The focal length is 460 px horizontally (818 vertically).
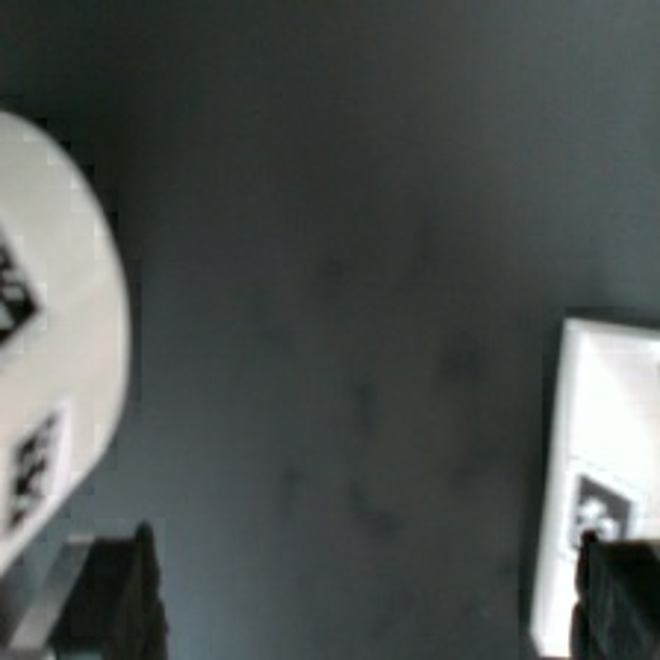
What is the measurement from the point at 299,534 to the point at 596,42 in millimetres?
161

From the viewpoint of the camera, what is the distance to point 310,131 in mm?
176

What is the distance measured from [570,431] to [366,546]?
90 mm

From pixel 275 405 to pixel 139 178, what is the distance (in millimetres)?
72

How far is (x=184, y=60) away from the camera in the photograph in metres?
0.170

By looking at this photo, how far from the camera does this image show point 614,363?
0.618 ft

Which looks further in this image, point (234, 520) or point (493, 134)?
point (234, 520)

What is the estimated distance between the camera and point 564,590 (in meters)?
0.208

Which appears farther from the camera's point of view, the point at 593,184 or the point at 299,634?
the point at 299,634

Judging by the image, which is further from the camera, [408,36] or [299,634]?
[299,634]

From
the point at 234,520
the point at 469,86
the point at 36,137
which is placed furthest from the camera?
the point at 234,520

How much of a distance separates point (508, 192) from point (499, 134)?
1.3 cm

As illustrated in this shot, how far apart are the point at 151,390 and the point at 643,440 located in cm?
20.0

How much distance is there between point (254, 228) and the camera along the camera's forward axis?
0.180m

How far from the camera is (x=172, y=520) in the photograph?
0.650 ft

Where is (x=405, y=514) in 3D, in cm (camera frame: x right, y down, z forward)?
(3.1, 4.6, 20.2)

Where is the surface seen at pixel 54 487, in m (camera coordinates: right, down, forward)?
(-0.083, 0.027, 0.138)

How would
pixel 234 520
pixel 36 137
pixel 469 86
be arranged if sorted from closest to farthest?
pixel 36 137, pixel 469 86, pixel 234 520

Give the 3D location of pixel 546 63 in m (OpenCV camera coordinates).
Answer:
(0.080, -0.055, 0.176)

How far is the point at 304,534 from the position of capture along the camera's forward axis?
0.663ft

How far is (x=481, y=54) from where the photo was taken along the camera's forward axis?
0.572 ft

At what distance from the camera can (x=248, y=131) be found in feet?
0.573

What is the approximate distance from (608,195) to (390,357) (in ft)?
0.304
